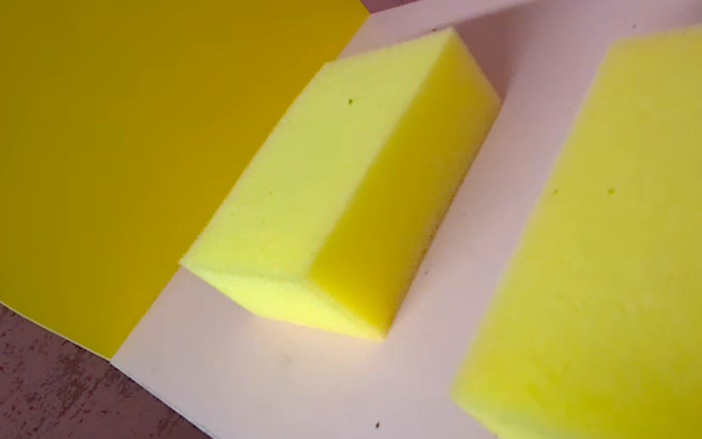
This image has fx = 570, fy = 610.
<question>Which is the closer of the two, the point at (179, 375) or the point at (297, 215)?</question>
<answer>the point at (297, 215)</answer>
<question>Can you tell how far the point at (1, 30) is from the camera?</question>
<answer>approx. 25.0 centimetres</answer>
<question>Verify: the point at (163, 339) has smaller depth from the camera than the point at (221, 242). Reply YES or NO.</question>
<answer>NO</answer>
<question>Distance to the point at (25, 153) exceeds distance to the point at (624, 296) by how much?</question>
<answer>approx. 17.1 centimetres</answer>
